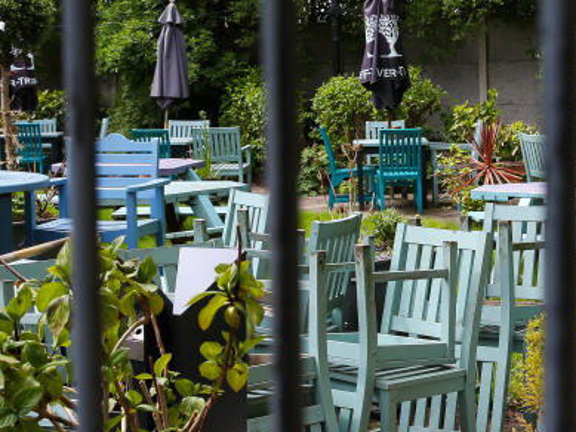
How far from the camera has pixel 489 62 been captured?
47.1ft

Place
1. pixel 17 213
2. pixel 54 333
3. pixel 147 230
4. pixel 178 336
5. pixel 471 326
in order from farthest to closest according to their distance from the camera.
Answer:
pixel 17 213, pixel 147 230, pixel 471 326, pixel 178 336, pixel 54 333

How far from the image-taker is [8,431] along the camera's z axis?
5.67 ft

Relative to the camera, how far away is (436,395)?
3.81 m

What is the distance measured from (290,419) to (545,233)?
0.17 m

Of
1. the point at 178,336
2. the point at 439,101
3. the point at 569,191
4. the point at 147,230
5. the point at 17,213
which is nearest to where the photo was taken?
the point at 569,191

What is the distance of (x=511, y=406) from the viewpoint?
431 cm

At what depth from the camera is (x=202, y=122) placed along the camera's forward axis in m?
13.0

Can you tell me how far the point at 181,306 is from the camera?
297 cm

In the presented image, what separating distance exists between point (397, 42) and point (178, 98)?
234 centimetres

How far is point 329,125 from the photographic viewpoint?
1235 centimetres

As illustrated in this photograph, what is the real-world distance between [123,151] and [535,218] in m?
4.45

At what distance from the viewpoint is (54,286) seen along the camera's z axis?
1741 millimetres

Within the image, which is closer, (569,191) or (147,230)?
(569,191)

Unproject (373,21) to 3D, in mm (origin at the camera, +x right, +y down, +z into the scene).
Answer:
(842, -1910, 10773)

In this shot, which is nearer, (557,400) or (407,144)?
(557,400)

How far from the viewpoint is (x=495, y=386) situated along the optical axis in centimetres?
402

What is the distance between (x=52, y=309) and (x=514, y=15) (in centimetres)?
1291

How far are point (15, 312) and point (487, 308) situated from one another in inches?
106

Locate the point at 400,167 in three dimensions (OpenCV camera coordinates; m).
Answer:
(1.05, -0.45, 10.28)

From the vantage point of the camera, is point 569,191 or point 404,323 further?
point 404,323

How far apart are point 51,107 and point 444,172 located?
929 cm

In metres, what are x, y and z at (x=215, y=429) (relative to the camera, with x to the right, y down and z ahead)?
(-0.18, 0.54, 2.84)
